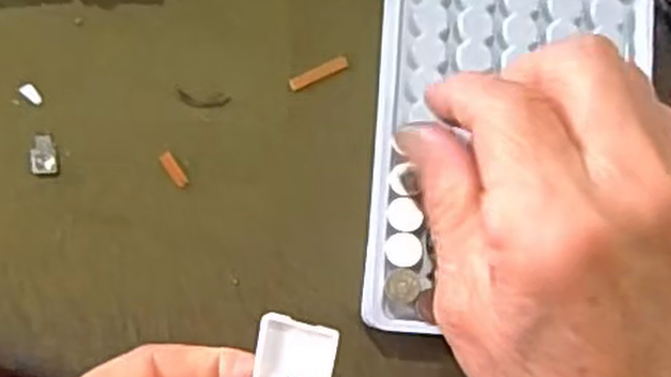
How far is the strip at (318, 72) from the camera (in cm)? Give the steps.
Opposite edges: (289, 89), (348, 60)
Physical size ≈ 2.2 cm
Size in pixels = √((348 - 289)² + (89 - 60)²) = 66 px
Focal length ≈ 850 px
Distance = focal length · physical size / size in pixels = 850 · 2.2 / 66 = 28.3 cm
